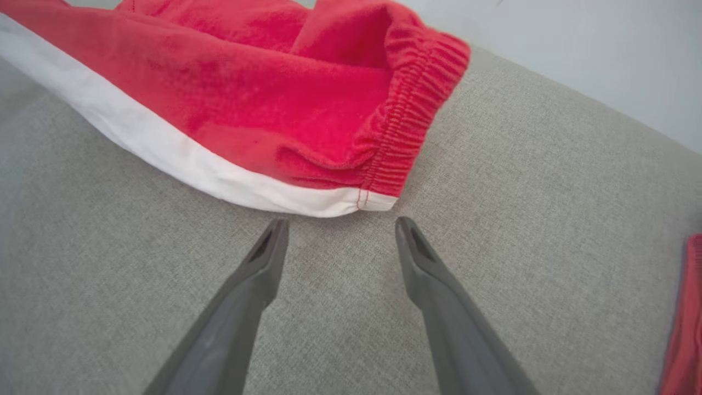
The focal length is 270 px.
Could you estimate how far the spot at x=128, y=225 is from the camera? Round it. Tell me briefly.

Roughly 14 centimeters.

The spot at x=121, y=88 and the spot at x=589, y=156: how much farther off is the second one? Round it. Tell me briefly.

Depth difference is 5 centimeters.

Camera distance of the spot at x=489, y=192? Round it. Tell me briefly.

Roughly 16 centimeters.

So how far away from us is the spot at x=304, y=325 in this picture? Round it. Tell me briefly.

12 centimeters or so.

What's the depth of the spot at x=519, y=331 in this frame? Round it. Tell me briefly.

The depth is 12 centimeters.

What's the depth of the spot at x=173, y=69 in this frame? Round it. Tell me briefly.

Its depth is about 13 centimeters.

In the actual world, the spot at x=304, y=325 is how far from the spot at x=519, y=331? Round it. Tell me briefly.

That's roughly 10 centimeters.

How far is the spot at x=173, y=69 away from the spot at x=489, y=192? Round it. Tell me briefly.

Looks like 18 centimeters.

